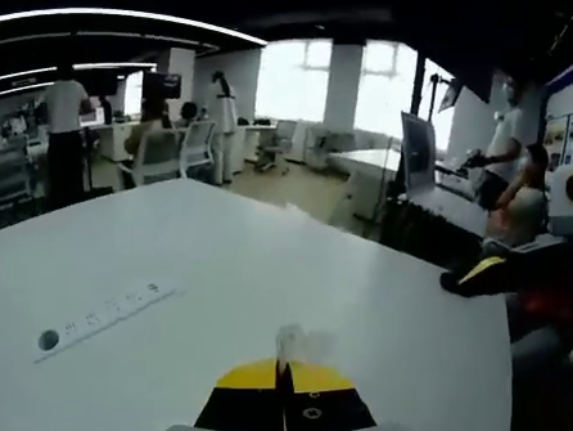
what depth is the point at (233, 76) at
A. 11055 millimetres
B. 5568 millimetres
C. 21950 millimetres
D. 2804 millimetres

B

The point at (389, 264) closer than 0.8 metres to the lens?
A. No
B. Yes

B

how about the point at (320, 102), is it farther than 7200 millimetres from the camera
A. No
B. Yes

A

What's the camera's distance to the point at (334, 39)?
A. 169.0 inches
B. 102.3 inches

A

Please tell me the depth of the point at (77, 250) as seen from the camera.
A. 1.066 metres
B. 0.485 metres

B

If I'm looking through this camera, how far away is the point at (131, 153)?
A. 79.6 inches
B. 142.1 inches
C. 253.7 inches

A

